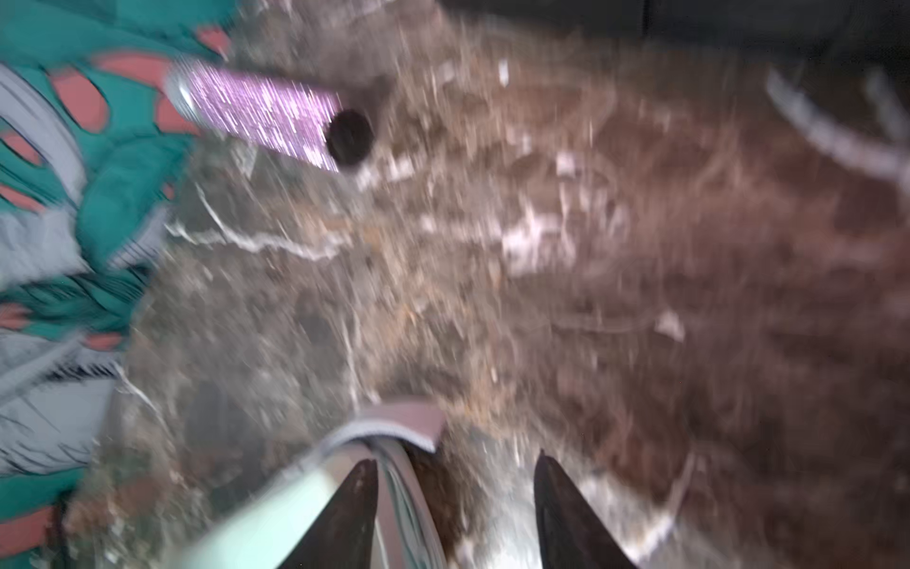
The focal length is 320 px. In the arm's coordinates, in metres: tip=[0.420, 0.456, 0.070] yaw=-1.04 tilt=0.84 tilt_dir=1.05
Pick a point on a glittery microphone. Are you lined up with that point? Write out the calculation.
Glittery microphone: at (295, 117)
Going straight down, the gripper lands at: (517, 447)
Error right in the picture ≈ -0.115 m
Error up in the picture ≈ 0.167 m
Picture right, in the arm's axes = (cos(yaw), sin(yaw)) = (cos(-1.04), sin(-1.04)) = (0.506, -0.862)
Picture up, in the arm's axes = (-sin(yaw), cos(yaw)) = (0.862, 0.506)
Move = error right * picture right + error up * picture up = -0.115 * (0.506, -0.862) + 0.167 * (0.862, 0.506) = (0.086, 0.184) m
Target = tip + move = (0.420, 0.456) + (0.086, 0.184) = (0.506, 0.640) m
Distance to move = sqrt(0.086^2 + 0.184^2) = 0.203 m
Lined up (within 0.02 m)? 0.203 >= 0.02, so no
